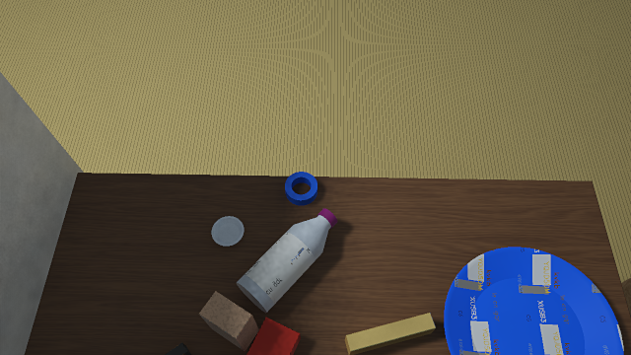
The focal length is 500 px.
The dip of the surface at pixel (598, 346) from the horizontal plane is 24°.
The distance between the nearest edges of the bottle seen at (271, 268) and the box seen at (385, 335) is 10.3 centimetres.
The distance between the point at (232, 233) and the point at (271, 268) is 12.0 centimetres.
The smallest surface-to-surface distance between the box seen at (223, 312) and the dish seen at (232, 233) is 9.4 centimetres.
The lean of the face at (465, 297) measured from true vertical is 66°.
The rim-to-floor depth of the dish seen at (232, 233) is 0.6 centimetres.
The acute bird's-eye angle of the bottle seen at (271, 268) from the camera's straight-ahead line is 42°.
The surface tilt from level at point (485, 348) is 0°.
